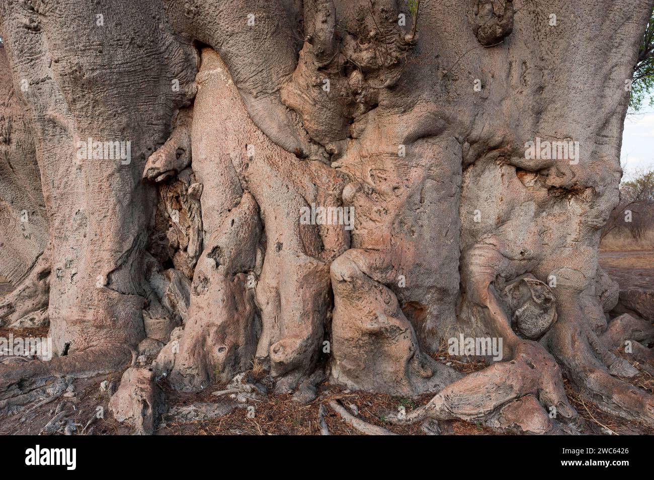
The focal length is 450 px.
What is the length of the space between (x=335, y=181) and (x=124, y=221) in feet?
6.74

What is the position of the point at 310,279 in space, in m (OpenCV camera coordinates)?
(-0.14, 0.32, 3.67)

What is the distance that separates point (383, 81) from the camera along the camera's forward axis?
11.8 ft

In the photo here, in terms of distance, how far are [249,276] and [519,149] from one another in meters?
2.80

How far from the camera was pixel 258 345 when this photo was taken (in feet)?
12.6

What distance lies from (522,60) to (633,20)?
45.4 inches

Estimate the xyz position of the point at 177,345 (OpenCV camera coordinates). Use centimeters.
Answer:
(-122, 86, 364)

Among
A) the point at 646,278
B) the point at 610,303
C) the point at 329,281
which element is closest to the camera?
the point at 329,281

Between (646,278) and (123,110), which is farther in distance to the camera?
(646,278)

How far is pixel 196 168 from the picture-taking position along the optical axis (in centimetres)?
430

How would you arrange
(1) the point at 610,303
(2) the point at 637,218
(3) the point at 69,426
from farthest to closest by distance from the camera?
(2) the point at 637,218 > (1) the point at 610,303 > (3) the point at 69,426

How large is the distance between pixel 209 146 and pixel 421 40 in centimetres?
212

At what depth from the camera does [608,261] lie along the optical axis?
33.4 feet

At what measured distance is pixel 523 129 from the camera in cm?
425

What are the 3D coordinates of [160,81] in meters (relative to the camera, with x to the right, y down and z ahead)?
(-1.60, -1.51, 4.28)

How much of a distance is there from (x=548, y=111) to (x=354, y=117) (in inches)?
75.0

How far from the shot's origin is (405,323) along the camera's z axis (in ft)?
11.4

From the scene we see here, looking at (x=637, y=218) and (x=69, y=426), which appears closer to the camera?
(x=69, y=426)

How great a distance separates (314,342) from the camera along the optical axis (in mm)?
3586

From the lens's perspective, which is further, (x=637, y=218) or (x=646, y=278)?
(x=637, y=218)

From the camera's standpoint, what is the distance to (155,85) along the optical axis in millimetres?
4262

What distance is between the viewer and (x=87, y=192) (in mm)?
4242

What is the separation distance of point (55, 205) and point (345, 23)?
3.25 metres
